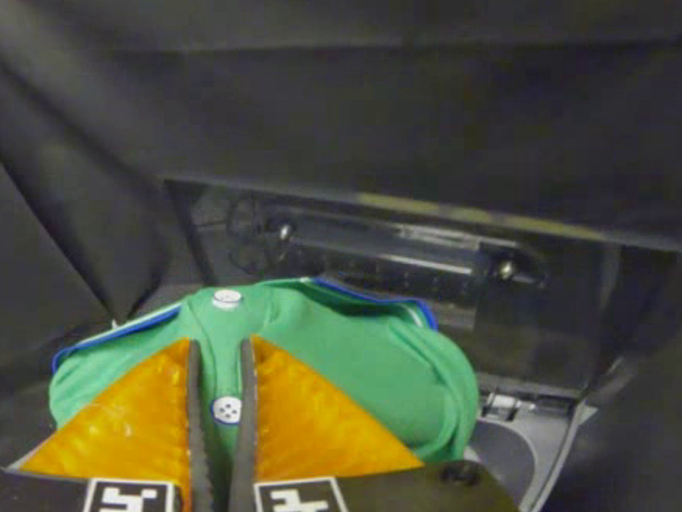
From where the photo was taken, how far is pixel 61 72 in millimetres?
698

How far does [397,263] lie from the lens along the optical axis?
344mm

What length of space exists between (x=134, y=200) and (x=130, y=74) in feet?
1.164

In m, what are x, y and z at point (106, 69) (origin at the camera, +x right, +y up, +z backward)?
(-0.363, 0.328, -0.673)

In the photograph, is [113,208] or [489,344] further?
[113,208]

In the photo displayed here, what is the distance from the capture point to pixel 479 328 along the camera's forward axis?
1.237ft

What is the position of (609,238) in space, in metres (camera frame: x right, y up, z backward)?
(0.167, 0.002, -0.279)

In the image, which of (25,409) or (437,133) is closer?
(437,133)

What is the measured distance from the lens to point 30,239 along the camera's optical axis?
3.402 ft

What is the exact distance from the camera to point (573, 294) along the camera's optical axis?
0.327 m

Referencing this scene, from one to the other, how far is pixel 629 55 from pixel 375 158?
37.9cm

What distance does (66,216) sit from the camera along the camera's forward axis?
1059 mm

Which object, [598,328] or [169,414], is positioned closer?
[169,414]

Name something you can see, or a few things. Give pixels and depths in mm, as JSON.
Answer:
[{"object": "washing machine", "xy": [542, 450], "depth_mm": 377}, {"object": "green shirt", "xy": [378, 355], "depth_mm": 165}]

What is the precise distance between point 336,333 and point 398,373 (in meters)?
0.026

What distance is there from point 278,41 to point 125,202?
1.886 ft

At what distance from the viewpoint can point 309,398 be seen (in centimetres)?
12.2

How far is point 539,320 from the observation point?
1.164ft
